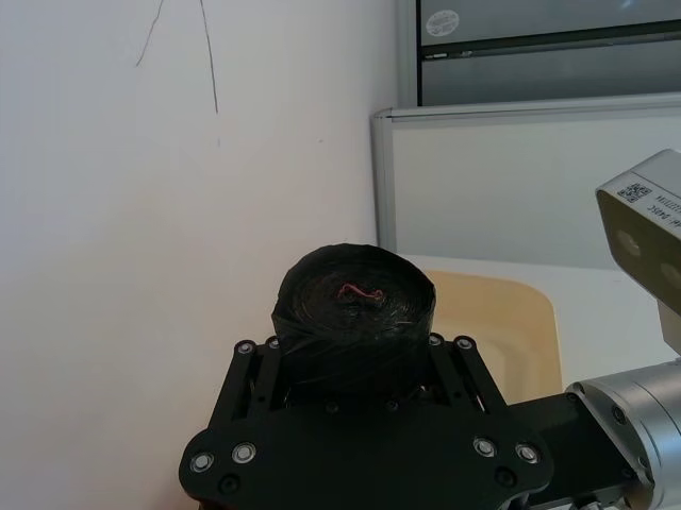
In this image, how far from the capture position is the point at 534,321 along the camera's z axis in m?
0.42

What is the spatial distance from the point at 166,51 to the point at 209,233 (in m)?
0.13

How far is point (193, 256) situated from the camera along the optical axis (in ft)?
1.01

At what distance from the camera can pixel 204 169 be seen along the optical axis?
305mm

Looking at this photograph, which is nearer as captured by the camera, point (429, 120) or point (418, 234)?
point (429, 120)

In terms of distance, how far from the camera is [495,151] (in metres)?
0.62

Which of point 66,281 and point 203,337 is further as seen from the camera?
point 203,337

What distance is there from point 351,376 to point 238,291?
0.861 ft

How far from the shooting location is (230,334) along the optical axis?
0.37 metres

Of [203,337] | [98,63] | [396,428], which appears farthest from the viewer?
[203,337]

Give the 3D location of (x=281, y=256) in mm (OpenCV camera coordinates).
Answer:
(-60, 0, 436)

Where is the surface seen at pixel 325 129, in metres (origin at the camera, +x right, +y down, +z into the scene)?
(-0.017, -0.150, 0.492)

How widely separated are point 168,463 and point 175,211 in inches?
7.60

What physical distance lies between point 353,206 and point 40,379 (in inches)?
18.08

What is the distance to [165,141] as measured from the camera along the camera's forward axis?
0.27 metres

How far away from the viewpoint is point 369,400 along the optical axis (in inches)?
5.01

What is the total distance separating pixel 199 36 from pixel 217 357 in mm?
248

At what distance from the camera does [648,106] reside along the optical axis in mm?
542

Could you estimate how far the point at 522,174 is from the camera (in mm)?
624

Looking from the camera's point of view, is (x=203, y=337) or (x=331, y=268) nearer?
(x=331, y=268)

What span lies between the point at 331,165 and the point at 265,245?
169 mm

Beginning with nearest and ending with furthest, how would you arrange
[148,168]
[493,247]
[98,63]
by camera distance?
[98,63]
[148,168]
[493,247]

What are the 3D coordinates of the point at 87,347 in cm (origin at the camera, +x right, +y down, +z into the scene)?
(-14.3, 5.2, 23.6)
